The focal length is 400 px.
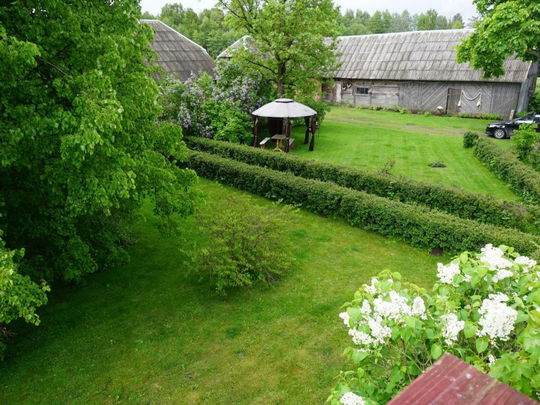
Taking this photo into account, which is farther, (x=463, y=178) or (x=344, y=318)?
(x=463, y=178)

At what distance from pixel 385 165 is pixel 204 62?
1511 centimetres

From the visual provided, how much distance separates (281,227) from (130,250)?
13.0 feet

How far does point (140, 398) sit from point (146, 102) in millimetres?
4782

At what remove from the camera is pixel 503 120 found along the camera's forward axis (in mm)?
24583

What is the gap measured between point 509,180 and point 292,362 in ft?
38.0

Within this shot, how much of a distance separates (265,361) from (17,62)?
5663mm

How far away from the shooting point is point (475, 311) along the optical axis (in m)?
3.09

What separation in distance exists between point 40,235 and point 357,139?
58.4 ft

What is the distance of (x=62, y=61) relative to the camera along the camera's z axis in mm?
6137

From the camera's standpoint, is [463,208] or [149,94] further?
[463,208]

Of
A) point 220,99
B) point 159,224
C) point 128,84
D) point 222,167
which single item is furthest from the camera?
point 220,99

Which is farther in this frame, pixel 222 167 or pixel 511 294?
pixel 222 167

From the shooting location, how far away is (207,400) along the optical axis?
5.81m

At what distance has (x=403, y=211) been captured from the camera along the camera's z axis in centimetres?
1030

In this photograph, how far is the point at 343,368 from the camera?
6316 millimetres

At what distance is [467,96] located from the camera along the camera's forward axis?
1117 inches

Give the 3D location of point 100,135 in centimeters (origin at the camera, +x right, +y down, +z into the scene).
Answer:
(-243, -96, 569)

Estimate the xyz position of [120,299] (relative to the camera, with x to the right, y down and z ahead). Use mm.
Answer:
(-3090, 1999, 8233)

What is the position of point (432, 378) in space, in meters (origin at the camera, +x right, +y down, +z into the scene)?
(0.63, 0.68, 1.53)

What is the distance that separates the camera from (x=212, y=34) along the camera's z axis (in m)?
62.0

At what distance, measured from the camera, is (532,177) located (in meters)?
12.6

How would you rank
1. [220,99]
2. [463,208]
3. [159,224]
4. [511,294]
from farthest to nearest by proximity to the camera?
[220,99] > [463,208] > [159,224] > [511,294]
